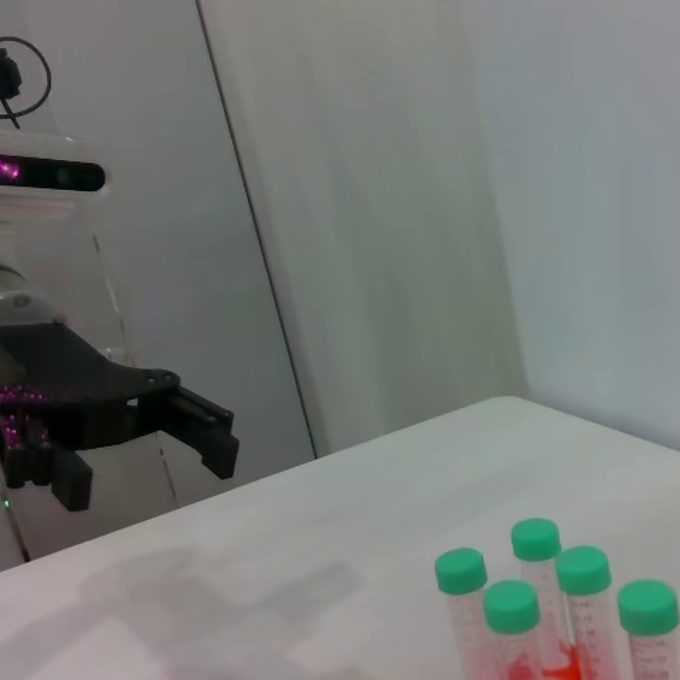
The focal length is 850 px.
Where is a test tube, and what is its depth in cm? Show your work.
Pixel: (648, 602)
Edge pixels: (627, 631), (677, 629)
Size in pixels = sqrt((677 - 627)^2 + (631 - 629)^2) = 50 px
Physical size: about 1.9 cm
Distance = focal length * physical size / size in pixels = 850 * 1.9 / 50 = 32.3 cm
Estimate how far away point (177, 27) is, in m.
1.723
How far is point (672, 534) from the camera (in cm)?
59.0
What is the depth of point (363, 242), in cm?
142.0
